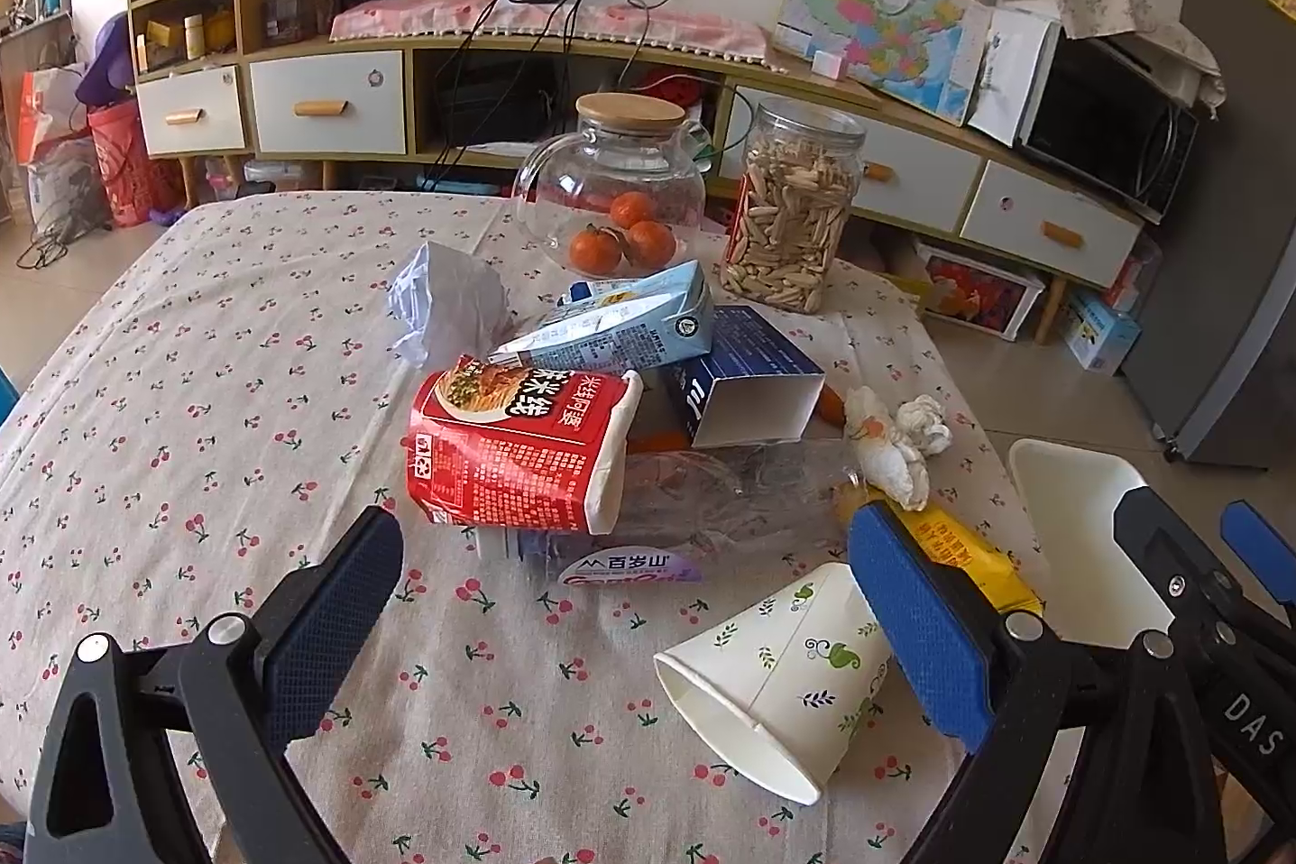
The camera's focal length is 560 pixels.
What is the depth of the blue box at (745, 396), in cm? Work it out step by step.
True span: about 6.4 cm
Edge pixels: (699, 356), (795, 439)
Span in pixels = sqrt((795 - 699)^2 + (439 - 356)^2) = 127 px
Distance from the camera = focal length * true span / span in pixels = 560 * 6.4 / 127 = 28.2 cm
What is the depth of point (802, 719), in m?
0.15
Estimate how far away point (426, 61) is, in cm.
84.0
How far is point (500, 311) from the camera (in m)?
0.32
